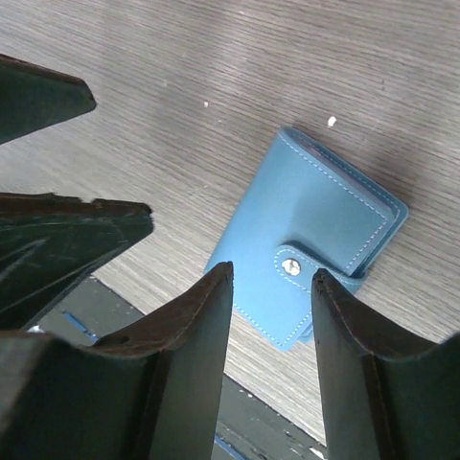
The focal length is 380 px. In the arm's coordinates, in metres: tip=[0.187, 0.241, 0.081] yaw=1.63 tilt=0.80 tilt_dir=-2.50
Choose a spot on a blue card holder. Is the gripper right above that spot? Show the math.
Blue card holder: at (310, 213)
Spot straight below the gripper: (317, 247)
Error right in the picture ≈ -0.003 m
Error up in the picture ≈ 0.017 m
Picture right, in the arm's axes = (cos(yaw), sin(yaw)) = (cos(1.63), sin(1.63)) = (-0.059, 0.998)
Picture up, in the arm's axes = (-sin(yaw), cos(yaw)) = (-0.998, -0.059)
Move = error right · picture right + error up · picture up = -0.003 · (-0.059, 0.998) + 0.017 · (-0.998, -0.059) = (-0.017, -0.004) m
New position = tip + move = (0.187, 0.241) + (-0.017, -0.004) = (0.170, 0.237) m
Length of the move = √((-0.017)² + (-0.004)²) = 0.017 m
Lined up (within 0.02 m)? 0.017 < 0.02, so yes
